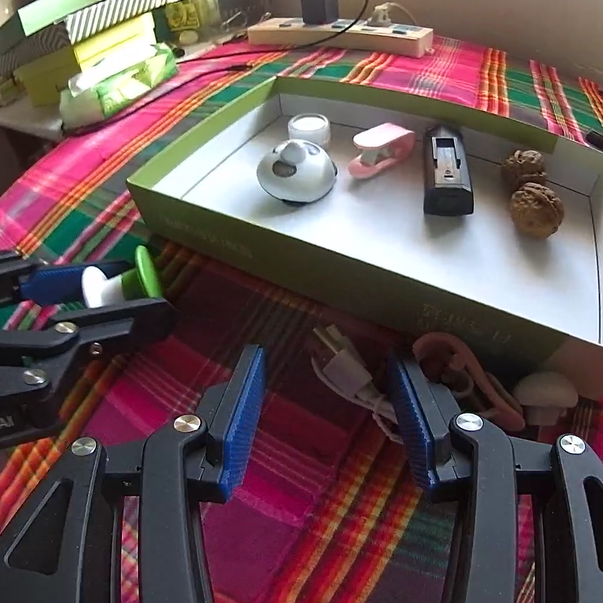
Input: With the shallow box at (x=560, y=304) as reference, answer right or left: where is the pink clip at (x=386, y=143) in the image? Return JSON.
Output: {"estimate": "left"}
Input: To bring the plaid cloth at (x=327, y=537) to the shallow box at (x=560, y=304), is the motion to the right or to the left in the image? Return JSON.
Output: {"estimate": "right"}
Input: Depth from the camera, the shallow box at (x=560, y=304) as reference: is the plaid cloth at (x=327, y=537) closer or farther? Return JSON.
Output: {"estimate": "closer"}
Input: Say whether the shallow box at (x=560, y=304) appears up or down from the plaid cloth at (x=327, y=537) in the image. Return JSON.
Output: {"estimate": "up"}
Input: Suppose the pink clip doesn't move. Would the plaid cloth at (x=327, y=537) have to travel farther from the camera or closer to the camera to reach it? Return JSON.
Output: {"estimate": "farther"}
